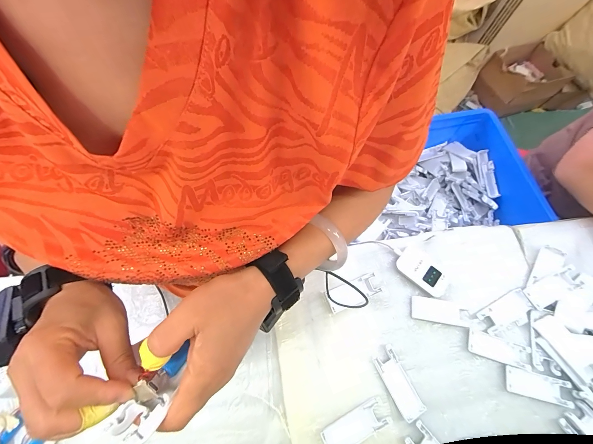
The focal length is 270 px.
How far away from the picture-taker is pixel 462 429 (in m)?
0.425

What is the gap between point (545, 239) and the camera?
1.828ft

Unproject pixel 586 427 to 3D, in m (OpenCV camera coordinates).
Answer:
(0.474, 0.337, 0.436)

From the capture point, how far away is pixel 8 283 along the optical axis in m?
0.493

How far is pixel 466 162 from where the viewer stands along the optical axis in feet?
2.619

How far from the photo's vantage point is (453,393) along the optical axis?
446 mm

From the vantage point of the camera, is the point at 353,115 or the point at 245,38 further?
the point at 353,115

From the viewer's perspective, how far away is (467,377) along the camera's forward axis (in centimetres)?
45.7

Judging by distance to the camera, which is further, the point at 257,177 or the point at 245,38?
the point at 257,177

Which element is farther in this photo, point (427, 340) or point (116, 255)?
point (427, 340)

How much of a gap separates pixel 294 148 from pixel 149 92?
3.34 inches

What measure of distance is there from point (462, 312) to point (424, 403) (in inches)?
6.71

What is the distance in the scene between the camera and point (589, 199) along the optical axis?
57.6cm

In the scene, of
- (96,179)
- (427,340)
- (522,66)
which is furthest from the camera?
(522,66)

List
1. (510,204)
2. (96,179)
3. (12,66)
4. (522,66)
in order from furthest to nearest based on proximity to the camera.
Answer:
(522,66) > (510,204) > (96,179) > (12,66)

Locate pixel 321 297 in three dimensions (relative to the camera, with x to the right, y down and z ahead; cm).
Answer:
(4.5, 13.6, 47.8)

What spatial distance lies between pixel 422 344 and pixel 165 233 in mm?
465

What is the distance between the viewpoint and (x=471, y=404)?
443 mm

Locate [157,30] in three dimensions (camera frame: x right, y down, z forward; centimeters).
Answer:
(-5.9, -8.1, 11.3)

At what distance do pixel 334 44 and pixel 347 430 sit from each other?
1.607 ft

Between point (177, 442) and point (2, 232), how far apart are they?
384 mm

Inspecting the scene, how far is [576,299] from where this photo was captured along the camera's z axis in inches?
19.38

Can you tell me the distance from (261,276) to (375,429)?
356 mm
